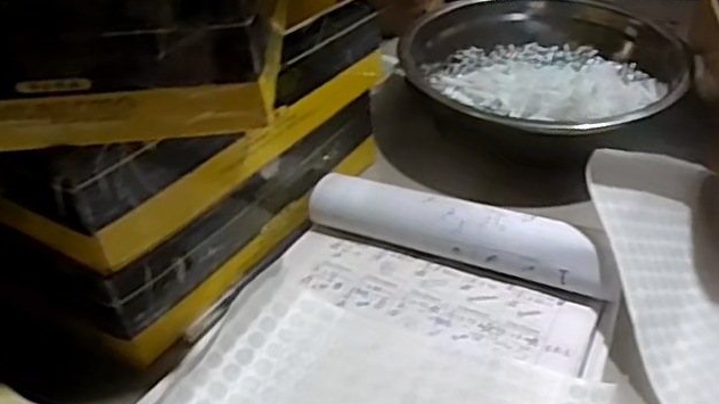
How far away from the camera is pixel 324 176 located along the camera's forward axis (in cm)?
51.6

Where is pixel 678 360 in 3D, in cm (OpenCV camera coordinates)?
(18.8, 9.4, 39.3)

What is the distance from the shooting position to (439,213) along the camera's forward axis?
1.523ft

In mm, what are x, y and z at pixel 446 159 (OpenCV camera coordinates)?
(84, -40, 653)

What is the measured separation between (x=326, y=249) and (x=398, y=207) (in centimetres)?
5.8

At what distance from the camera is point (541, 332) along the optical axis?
1.361ft

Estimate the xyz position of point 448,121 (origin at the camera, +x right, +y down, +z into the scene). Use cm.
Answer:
(8.2, -7.3, 62.5)

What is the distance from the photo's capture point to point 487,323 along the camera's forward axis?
0.427 meters

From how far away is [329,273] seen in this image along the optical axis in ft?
1.553

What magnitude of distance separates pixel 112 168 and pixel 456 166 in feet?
1.170

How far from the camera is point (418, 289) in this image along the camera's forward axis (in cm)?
45.4

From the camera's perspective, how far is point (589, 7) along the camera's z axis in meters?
0.602

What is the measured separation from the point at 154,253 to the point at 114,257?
2.7 cm

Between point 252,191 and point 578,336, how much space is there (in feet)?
0.720

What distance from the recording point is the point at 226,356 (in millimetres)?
413

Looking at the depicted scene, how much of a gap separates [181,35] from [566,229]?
0.257 meters

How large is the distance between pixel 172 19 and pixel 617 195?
283mm

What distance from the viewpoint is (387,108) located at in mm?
658
